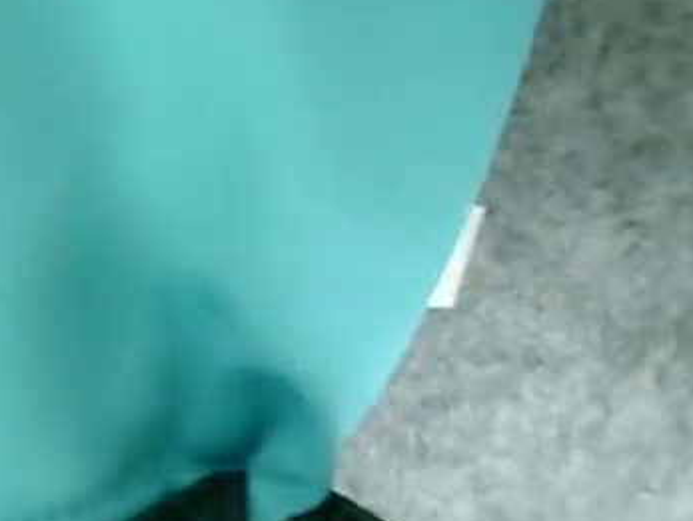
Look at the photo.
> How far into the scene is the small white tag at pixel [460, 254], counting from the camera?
About 11.6 cm.
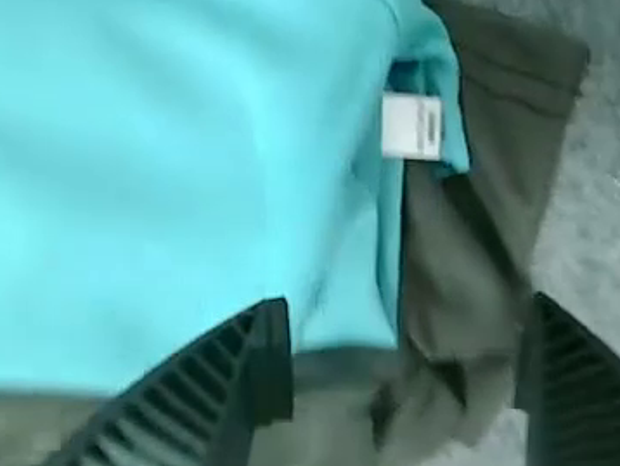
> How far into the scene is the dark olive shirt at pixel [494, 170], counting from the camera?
About 17.6 cm.
